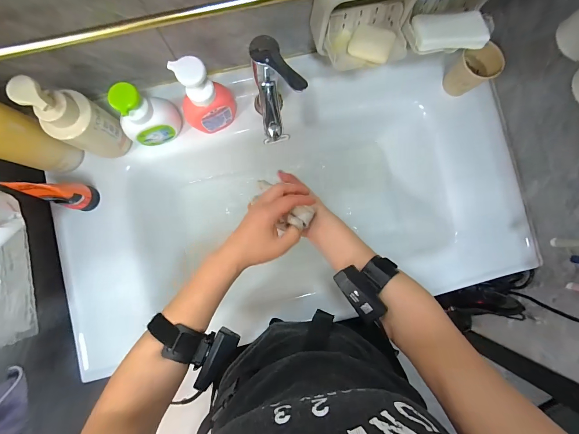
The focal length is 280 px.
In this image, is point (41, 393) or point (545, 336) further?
point (545, 336)

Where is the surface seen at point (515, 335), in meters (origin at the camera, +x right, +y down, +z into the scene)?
(0.535, 0.281, 0.659)

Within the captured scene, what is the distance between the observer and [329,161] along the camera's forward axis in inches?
26.23

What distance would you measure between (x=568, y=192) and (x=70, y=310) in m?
0.90

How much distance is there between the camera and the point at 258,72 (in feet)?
1.42

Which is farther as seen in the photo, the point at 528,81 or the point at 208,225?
the point at 208,225

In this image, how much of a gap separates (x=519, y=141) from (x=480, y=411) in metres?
0.53

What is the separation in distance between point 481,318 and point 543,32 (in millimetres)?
667

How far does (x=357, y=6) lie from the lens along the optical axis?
0.40m

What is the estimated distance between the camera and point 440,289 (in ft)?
1.87

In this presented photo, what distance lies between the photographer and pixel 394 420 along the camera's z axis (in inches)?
8.41

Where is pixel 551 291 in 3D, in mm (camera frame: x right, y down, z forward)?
(512, 146, 544)

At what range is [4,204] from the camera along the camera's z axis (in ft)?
1.37

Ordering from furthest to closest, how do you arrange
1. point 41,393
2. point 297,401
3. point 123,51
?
point 41,393 → point 123,51 → point 297,401

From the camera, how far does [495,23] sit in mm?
532

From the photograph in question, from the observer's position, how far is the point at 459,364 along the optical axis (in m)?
0.28

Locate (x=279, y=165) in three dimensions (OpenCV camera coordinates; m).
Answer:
(-0.023, -0.122, 0.665)

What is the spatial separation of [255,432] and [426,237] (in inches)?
20.32

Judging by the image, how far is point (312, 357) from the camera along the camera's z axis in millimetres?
370

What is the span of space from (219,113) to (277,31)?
16.4 centimetres

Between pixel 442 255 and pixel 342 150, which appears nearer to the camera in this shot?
pixel 442 255

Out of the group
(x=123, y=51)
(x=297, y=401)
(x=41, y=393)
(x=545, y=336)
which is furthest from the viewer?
(x=545, y=336)

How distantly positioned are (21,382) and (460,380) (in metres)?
0.56
